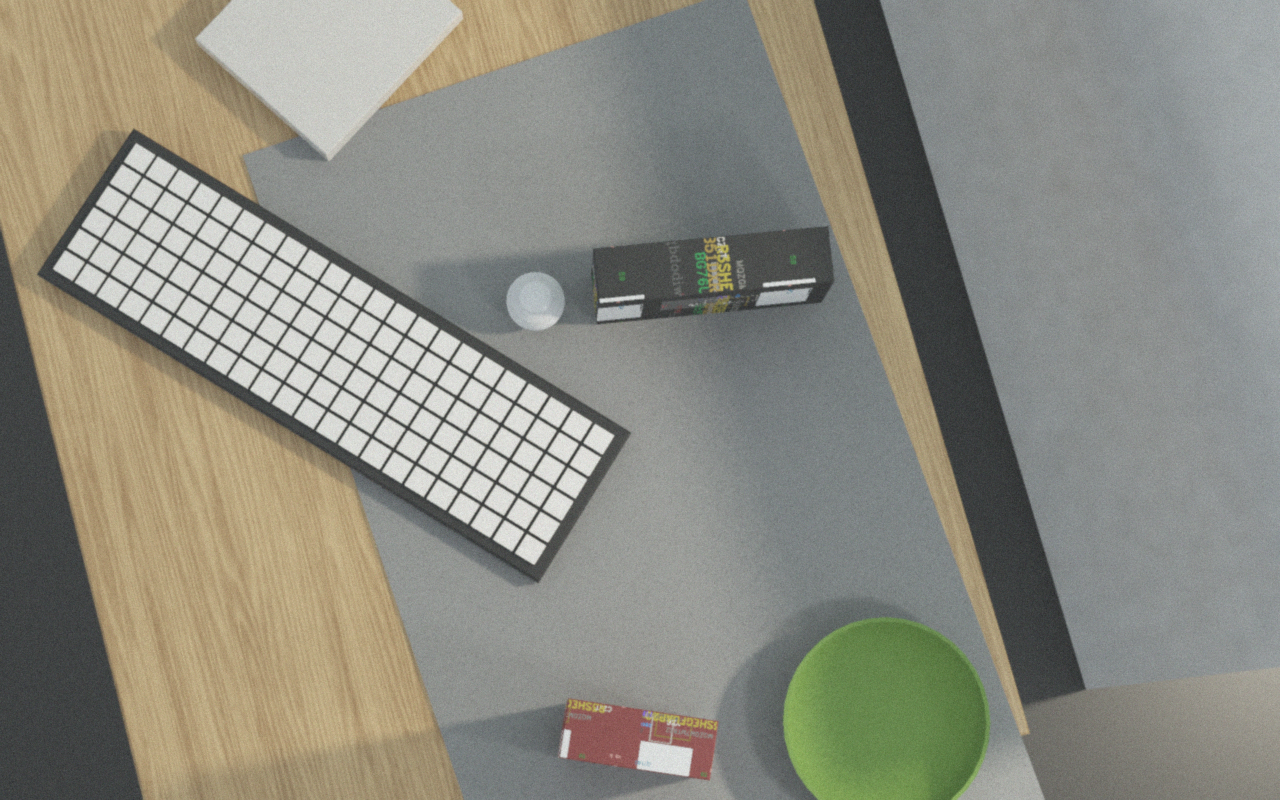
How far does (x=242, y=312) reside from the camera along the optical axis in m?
1.847

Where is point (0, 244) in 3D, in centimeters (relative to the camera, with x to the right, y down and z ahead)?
(-69.9, -17.0, 274.7)

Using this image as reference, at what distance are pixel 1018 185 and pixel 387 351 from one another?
817 mm

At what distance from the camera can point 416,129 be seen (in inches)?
74.35

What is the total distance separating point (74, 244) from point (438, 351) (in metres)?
0.279

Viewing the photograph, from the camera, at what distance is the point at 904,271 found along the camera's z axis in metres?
2.780

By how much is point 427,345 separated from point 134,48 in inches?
12.57

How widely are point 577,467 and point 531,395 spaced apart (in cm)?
6.3

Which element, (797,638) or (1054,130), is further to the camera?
(1054,130)

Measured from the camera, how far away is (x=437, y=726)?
183.0cm

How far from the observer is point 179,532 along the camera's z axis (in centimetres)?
184.2

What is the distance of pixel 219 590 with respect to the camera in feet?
6.028

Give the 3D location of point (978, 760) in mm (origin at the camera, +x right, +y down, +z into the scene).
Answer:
(243, 259, 1802)

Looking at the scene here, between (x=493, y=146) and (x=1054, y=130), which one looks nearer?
(x=493, y=146)

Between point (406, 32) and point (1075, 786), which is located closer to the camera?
point (406, 32)

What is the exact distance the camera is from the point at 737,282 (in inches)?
70.50

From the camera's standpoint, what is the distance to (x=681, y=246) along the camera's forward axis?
70.58 inches
